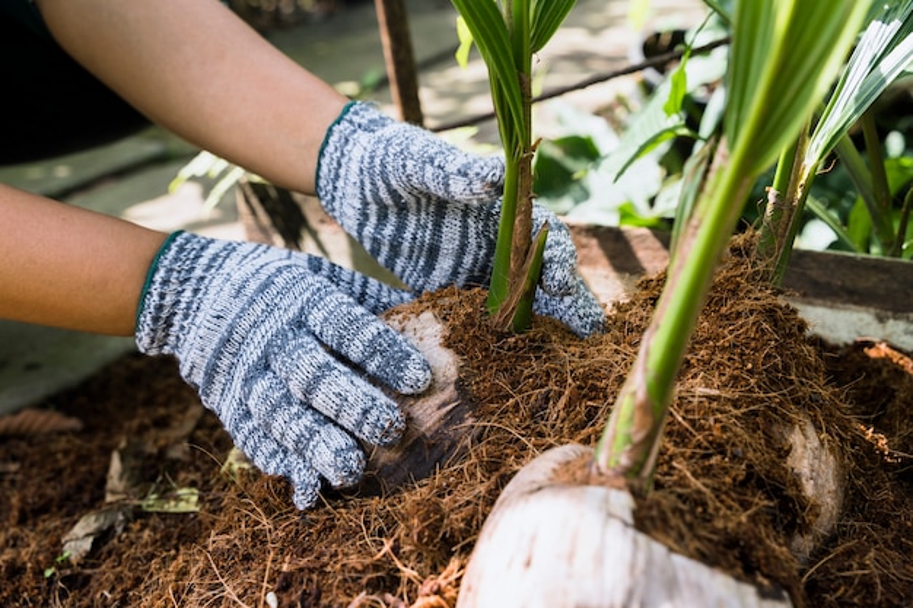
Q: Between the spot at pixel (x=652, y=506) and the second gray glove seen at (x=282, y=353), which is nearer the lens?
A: spot at pixel (x=652, y=506)
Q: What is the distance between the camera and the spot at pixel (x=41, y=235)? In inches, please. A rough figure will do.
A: 32
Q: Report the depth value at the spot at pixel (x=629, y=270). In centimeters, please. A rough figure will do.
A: 94
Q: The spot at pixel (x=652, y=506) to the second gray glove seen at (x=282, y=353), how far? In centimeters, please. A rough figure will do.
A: 27
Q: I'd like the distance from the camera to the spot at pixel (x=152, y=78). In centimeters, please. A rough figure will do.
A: 93
